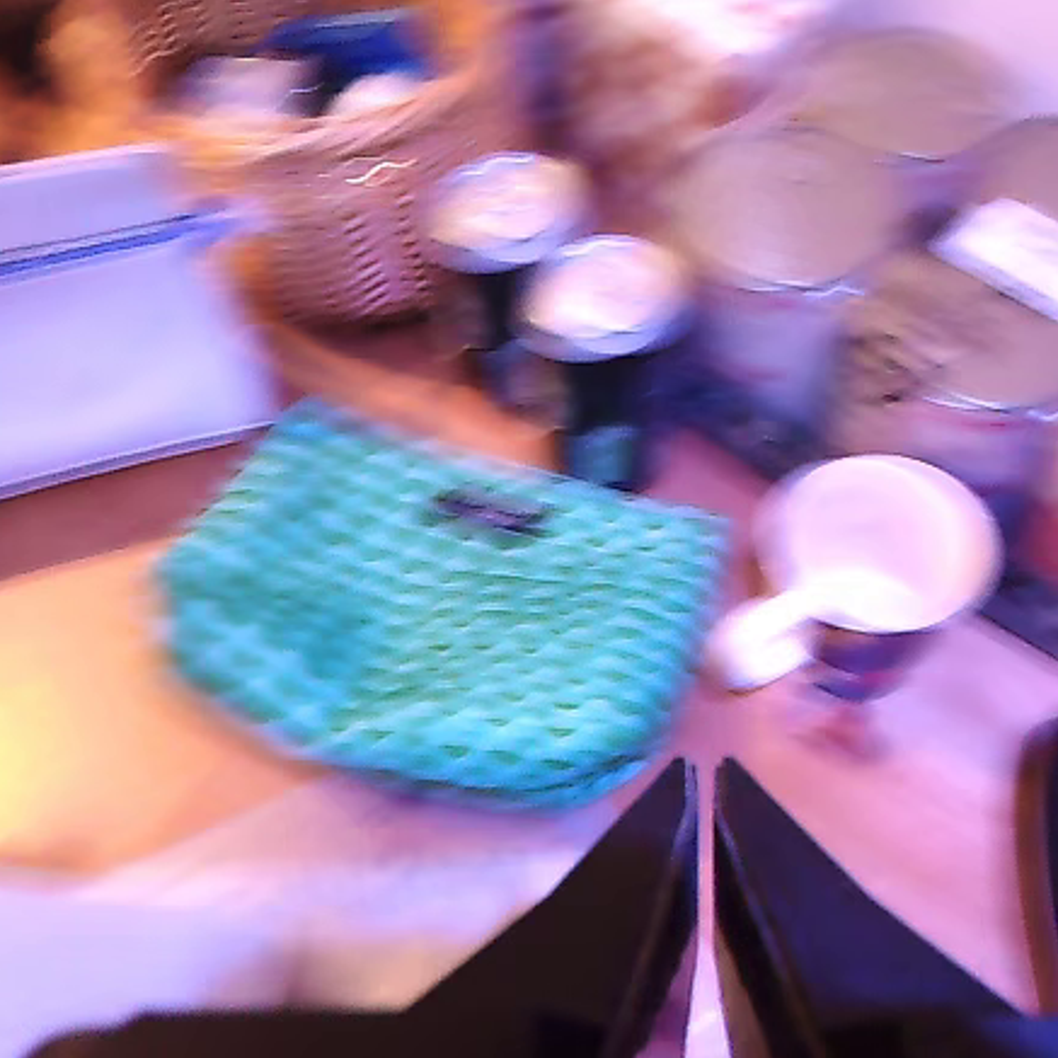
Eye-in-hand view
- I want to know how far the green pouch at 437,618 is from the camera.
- Around 18.3 in
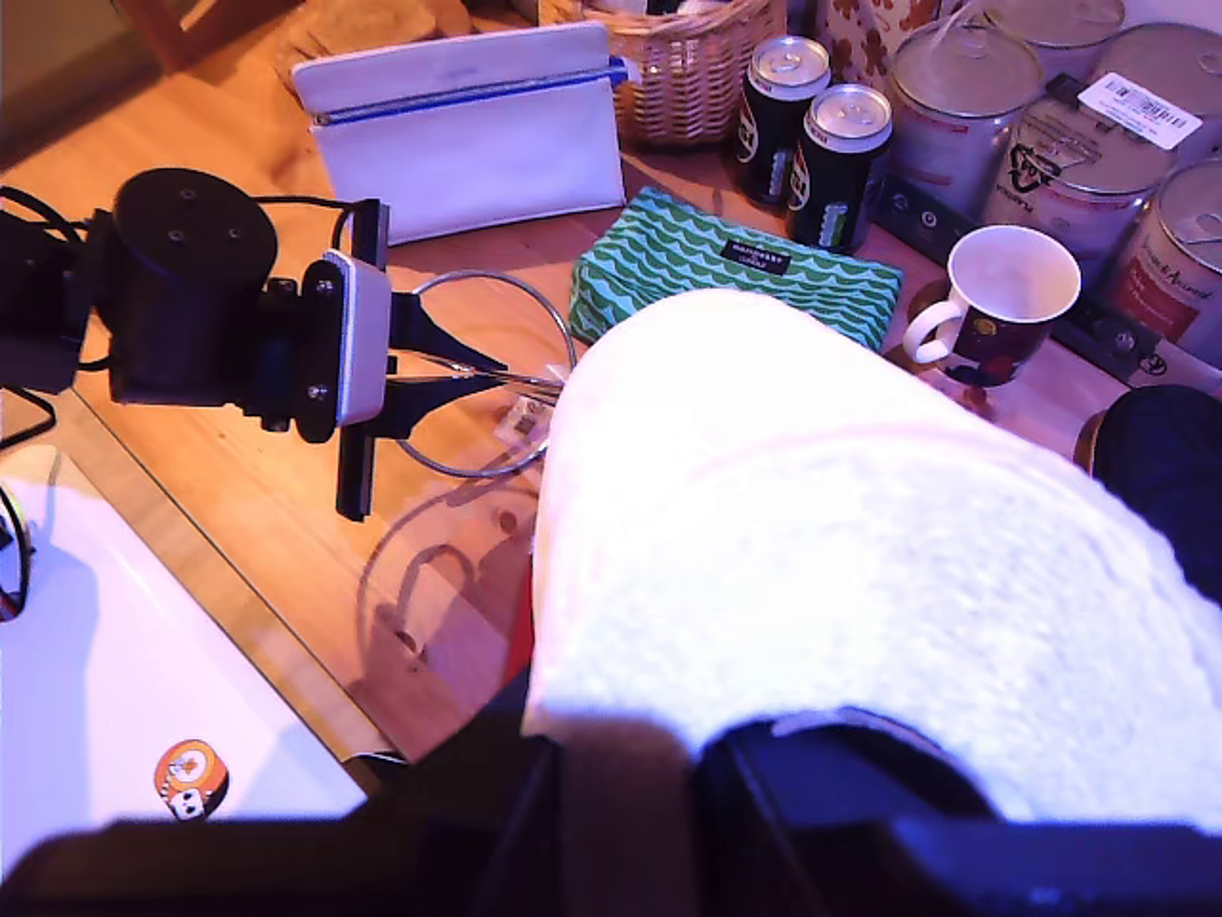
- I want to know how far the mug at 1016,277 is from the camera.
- Around 22.0 in
